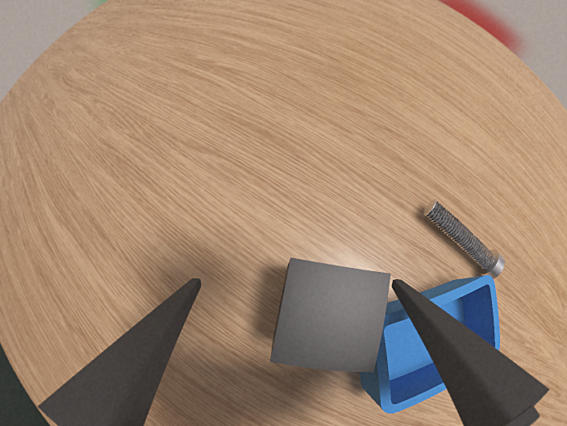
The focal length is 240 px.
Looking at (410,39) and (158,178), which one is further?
(410,39)

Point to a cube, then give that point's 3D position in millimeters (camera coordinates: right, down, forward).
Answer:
[330, 317], at (21, 48, 100)

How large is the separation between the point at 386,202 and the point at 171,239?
164mm

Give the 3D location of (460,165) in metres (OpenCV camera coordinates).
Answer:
(0.173, -0.046, 0.186)

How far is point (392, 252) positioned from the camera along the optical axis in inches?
6.29

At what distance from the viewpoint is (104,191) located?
0.17 m

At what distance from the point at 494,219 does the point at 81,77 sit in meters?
0.57

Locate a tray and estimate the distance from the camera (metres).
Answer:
(410,351), 0.134 metres

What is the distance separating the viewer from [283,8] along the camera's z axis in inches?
10.49

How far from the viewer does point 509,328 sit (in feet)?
0.45

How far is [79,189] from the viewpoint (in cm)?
17.1

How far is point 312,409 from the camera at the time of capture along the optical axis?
124mm

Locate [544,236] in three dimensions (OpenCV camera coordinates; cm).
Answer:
(32.3, 2.9, 16.4)

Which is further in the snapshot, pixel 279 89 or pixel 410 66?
pixel 410 66

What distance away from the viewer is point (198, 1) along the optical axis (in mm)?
285

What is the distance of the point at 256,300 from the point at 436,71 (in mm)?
342

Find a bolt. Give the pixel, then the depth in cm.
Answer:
(465, 240), 14.4 cm

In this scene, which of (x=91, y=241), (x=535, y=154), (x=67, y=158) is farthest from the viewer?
(x=535, y=154)

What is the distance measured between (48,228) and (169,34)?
0.973 feet

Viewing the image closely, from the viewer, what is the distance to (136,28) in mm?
263
